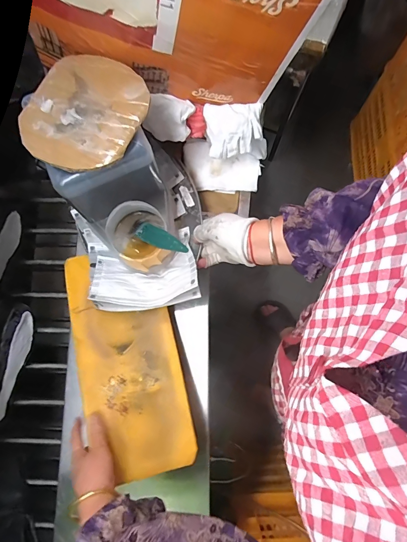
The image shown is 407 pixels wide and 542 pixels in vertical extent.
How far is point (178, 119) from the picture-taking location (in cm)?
47.3

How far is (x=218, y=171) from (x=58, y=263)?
35.0 cm

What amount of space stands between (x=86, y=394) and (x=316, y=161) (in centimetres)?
143.6

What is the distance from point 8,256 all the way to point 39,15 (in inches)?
14.86

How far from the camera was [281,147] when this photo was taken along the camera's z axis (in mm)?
1445

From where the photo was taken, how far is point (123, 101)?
392mm

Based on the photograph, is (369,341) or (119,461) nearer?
(369,341)

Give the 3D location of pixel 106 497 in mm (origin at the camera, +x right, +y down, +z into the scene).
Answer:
(-114, 265, 372)

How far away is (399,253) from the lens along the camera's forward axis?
215mm

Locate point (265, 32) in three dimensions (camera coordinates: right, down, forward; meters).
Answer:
(0.070, -0.268, 0.357)

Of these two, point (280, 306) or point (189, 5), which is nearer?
point (189, 5)

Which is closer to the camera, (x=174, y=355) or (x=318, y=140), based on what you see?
(x=174, y=355)

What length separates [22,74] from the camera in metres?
0.738

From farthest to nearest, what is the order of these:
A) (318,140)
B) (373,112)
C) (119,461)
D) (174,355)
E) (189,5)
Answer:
1. (318,140)
2. (373,112)
3. (174,355)
4. (119,461)
5. (189,5)

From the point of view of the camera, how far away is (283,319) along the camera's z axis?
1.219 m

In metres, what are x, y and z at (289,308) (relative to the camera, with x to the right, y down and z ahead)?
(0.333, 0.147, 1.237)

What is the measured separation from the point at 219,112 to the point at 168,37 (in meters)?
0.130

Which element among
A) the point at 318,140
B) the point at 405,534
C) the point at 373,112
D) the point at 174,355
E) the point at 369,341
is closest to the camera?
the point at 405,534

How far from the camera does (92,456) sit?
1.334ft

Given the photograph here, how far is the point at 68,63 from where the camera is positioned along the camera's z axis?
0.403 meters

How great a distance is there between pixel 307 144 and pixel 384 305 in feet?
4.695

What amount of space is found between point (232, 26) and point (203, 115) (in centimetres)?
13.7

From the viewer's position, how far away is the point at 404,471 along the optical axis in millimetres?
154
